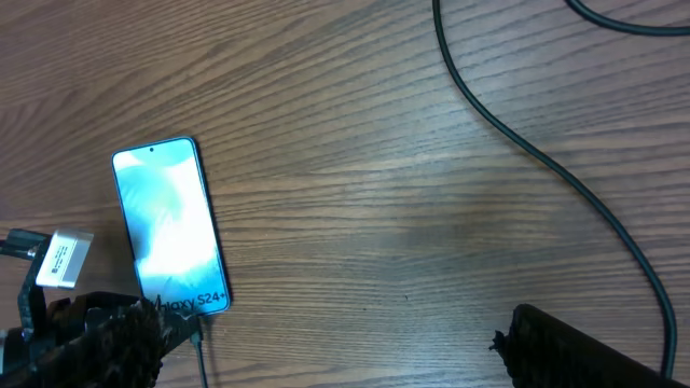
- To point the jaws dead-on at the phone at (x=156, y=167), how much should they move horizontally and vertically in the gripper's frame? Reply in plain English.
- It's 17.3 cm to the left and 4.2 cm down in the gripper's frame.
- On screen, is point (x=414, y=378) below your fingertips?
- Yes.
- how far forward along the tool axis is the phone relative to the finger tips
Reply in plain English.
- Roughly 23.0 cm ahead of the tips.
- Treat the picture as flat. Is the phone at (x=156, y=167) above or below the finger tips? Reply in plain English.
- The phone at (x=156, y=167) appears above the finger tips in the picture.
